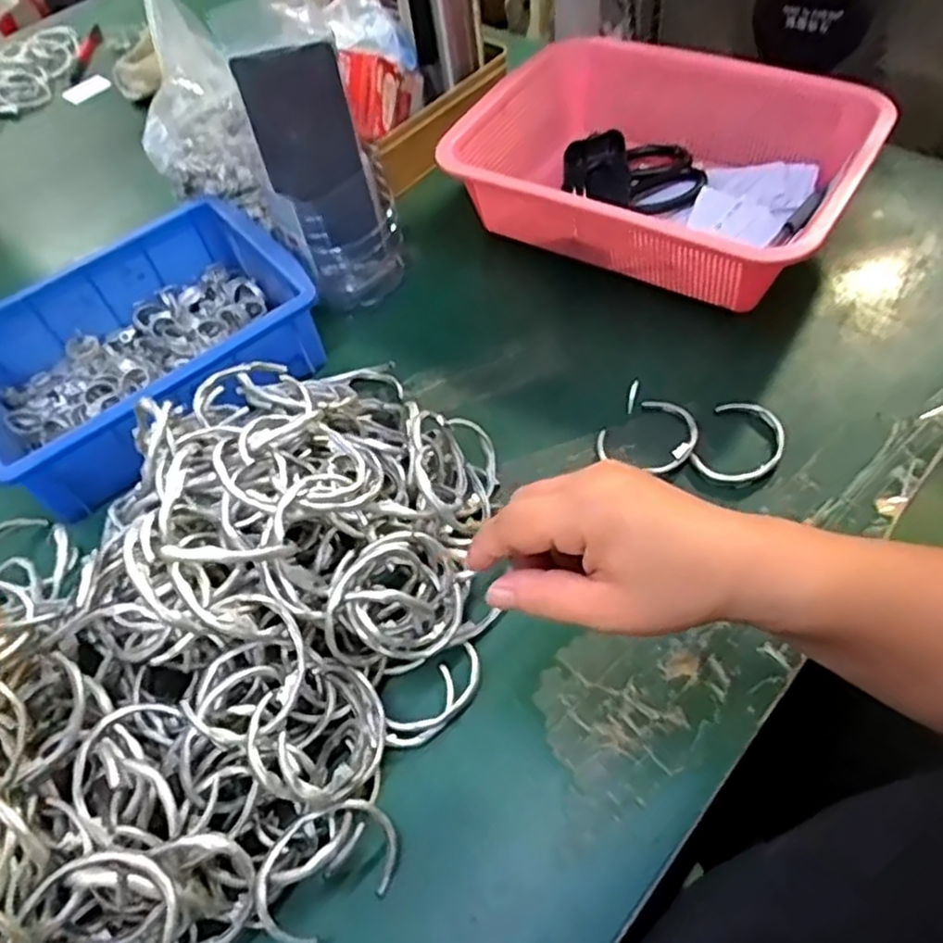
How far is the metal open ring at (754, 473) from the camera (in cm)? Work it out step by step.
Opposite edges: (691, 454), (783, 453)
Physical span: about 6.1 cm
Span in pixels = sqrt((783 - 691)^2 + (454 - 453)^2) = 92 px
Focal length: about 710 px
Distance from the camera = focal length * physical span / span in pixels = 710 * 6.1 / 92 = 47.1 cm
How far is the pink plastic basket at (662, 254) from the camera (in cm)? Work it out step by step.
Opposite edges: (476, 103), (839, 220)
Physical span: about 30.7 cm
Span in pixels = sqrt((839 - 476)^2 + (220 - 103)^2) = 381 px
Distance from the camera = focal length * physical span / span in pixels = 710 * 30.7 / 381 = 57.2 cm
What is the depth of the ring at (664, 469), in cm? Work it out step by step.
Opposite edges: (596, 438), (698, 438)
Physical span: about 6.9 cm
Span in pixels = 698 - 596 = 102 px
Distance from the camera = focal length * physical span / span in pixels = 710 * 6.9 / 102 = 48.0 cm
